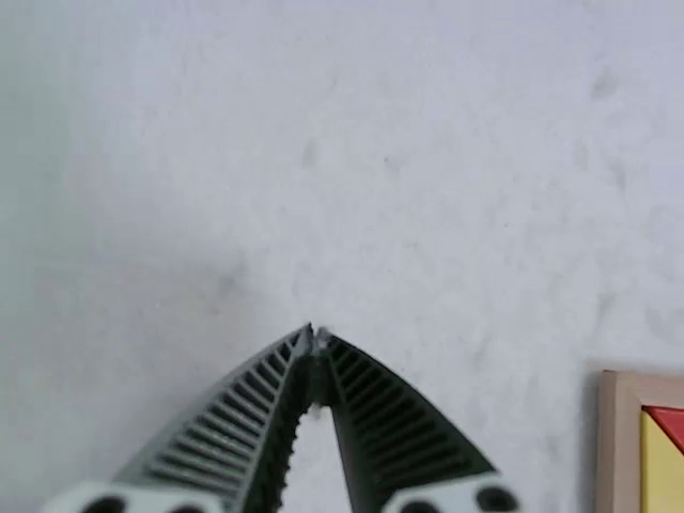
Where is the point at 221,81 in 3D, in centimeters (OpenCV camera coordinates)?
(-3.5, -5.5, 15.8)

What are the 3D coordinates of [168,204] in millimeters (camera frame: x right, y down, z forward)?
(-51, -14, 152)

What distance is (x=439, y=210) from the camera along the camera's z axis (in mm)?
158

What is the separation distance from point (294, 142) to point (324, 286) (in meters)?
0.048

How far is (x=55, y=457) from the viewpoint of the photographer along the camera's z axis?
0.463 feet

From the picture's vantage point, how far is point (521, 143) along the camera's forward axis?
16.3cm

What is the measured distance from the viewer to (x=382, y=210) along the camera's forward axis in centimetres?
15.6

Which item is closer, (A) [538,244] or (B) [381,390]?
(B) [381,390]

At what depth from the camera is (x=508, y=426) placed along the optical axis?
0.150 meters

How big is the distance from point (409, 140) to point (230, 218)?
6.4 centimetres

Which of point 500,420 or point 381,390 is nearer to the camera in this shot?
point 381,390

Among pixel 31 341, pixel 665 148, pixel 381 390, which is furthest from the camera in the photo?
pixel 665 148

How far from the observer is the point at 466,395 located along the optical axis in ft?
0.493

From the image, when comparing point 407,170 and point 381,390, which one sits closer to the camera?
point 381,390

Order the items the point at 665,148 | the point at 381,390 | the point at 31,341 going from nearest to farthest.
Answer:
the point at 381,390
the point at 31,341
the point at 665,148

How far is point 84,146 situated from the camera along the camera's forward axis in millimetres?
153

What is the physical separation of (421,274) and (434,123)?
0.165ft

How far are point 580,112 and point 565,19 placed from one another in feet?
0.113

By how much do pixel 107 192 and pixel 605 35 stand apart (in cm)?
17.6

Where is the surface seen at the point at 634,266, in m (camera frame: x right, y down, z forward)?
(0.100, 0.005, 0.160)

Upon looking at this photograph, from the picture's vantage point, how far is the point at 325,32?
16.3 centimetres

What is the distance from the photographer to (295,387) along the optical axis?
110 millimetres

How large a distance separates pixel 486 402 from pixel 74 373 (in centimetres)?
12.4
